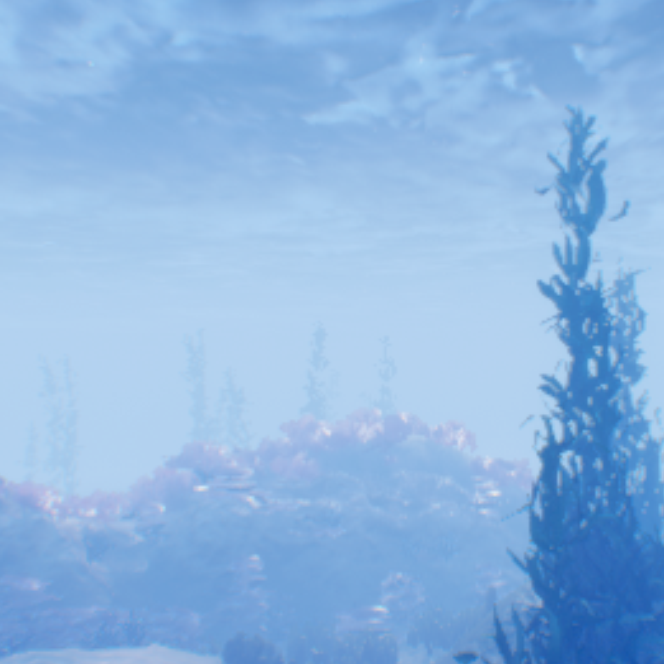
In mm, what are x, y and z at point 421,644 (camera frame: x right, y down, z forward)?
(1896, 6298, 16436)

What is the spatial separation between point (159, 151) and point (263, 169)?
3.55 meters

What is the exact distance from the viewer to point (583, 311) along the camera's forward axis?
10.4 m

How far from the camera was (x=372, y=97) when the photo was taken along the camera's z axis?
2104 centimetres

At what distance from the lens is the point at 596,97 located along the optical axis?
20629mm

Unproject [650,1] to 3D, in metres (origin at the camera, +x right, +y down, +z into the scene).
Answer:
(6.38, -6.59, 15.37)

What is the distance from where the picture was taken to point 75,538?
17537mm

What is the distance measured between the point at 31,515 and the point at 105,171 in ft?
48.4

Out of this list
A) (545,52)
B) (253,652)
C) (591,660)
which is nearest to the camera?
(591,660)

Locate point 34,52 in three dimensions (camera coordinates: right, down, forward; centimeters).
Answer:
(-636, -616, 1881)

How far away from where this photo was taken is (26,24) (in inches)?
686

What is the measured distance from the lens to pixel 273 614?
17.9m

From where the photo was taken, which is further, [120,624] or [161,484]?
[161,484]

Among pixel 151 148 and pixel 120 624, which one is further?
pixel 151 148

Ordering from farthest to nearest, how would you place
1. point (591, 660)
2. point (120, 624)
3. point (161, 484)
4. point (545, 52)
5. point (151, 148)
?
point (151, 148)
point (161, 484)
point (545, 52)
point (120, 624)
point (591, 660)

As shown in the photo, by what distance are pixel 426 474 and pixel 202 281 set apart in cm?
3422

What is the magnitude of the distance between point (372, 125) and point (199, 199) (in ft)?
35.9

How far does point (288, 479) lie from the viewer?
2212 centimetres

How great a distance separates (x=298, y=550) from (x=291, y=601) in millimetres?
1124

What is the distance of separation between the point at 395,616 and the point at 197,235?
24.6 m

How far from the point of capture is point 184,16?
1682cm

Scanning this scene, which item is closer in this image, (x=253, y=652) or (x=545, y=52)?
(x=253, y=652)

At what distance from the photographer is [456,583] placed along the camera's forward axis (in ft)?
63.2
